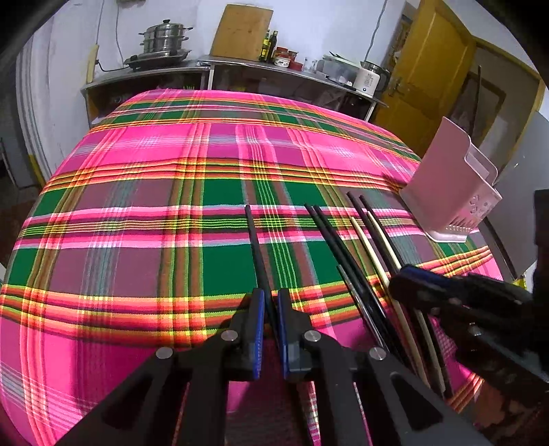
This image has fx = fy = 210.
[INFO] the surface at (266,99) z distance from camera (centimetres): 40.2
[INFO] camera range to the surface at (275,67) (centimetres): 86.7
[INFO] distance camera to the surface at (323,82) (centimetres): 89.5
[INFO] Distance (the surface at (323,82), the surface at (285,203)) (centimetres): 112.7
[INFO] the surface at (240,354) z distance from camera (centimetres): 7.3
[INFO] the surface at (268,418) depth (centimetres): 8.4
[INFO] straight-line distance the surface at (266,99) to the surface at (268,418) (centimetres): 52.4
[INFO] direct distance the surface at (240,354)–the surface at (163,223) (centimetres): 11.3
